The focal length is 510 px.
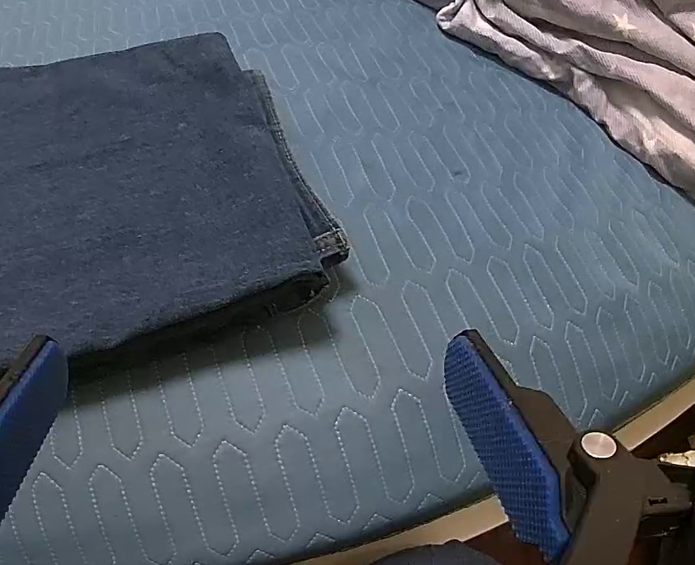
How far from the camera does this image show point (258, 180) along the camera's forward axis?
287 millimetres

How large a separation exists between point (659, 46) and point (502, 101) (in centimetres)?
18.6

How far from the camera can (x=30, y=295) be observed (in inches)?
9.17

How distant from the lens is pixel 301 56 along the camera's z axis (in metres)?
0.437

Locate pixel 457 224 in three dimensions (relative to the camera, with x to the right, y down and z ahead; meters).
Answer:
(0.080, -0.040, 0.360)

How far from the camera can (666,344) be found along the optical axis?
341 mm

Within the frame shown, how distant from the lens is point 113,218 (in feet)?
0.869

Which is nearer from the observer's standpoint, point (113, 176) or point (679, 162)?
point (113, 176)

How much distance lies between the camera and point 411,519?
0.272m

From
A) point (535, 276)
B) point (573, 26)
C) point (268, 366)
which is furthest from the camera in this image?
point (573, 26)

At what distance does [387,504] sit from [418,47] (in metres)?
0.419

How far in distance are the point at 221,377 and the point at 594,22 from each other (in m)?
0.460

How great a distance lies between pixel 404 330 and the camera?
0.309 metres

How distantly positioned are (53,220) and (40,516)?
172 millimetres

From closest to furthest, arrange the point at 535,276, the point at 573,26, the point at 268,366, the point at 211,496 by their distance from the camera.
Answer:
1. the point at 211,496
2. the point at 268,366
3. the point at 535,276
4. the point at 573,26

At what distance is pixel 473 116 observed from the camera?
428 millimetres

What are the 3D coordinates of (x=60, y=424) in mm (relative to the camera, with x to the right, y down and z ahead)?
(-152, 84, 240)

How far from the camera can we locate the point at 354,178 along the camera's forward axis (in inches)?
14.44

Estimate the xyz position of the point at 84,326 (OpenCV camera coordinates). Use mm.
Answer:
(-129, 26, 228)

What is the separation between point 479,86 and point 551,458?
0.440 meters

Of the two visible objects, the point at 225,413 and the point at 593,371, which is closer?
the point at 225,413

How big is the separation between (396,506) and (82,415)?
180mm

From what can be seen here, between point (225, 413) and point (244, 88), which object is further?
point (244, 88)
